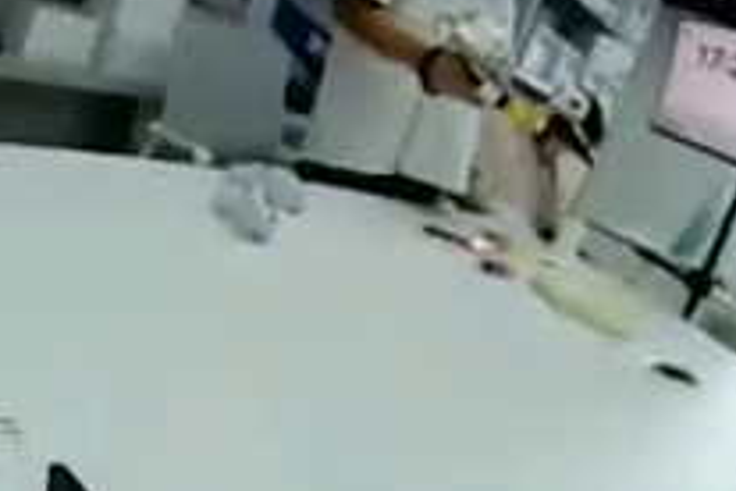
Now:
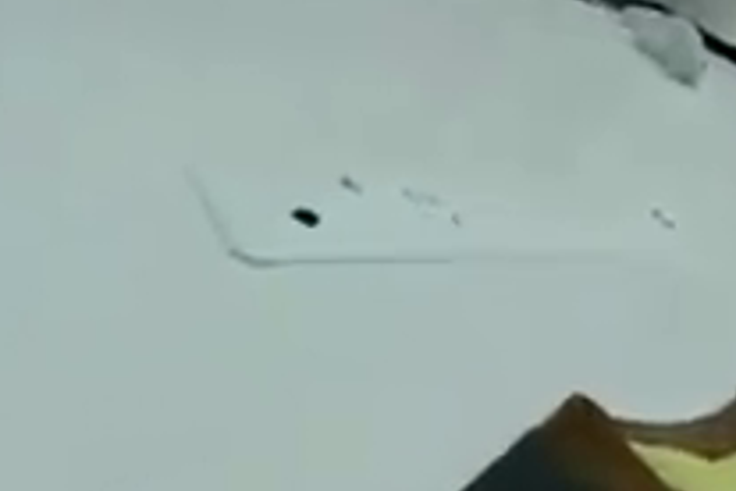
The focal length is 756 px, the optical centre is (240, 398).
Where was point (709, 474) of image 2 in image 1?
out of view
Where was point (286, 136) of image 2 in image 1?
out of view
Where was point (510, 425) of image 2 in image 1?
out of view
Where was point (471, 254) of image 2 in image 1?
out of view
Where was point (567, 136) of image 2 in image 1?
out of view
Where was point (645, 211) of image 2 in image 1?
out of view
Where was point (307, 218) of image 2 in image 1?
out of view
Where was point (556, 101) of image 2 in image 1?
out of view
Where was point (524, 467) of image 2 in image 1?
out of view
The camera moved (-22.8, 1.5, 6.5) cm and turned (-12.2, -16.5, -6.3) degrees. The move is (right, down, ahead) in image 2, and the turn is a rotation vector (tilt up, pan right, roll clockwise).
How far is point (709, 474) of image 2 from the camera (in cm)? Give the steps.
In image 1: out of view, so can't triangulate
Estimated depth ≈ 20.2 cm
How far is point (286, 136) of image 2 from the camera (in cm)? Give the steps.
In image 1: out of view, so can't triangulate
Estimated depth ≈ 29.2 cm
